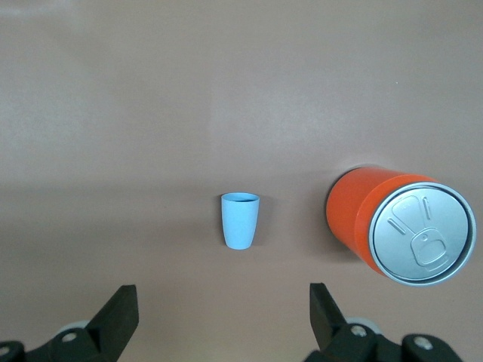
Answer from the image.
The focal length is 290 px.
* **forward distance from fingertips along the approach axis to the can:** 27.5 centimetres
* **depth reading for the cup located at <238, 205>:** 57.2 centimetres
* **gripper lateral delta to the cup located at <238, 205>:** 0.6 centimetres to the right
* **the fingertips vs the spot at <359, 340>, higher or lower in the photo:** Higher
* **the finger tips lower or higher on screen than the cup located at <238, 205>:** Lower
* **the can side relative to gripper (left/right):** Right
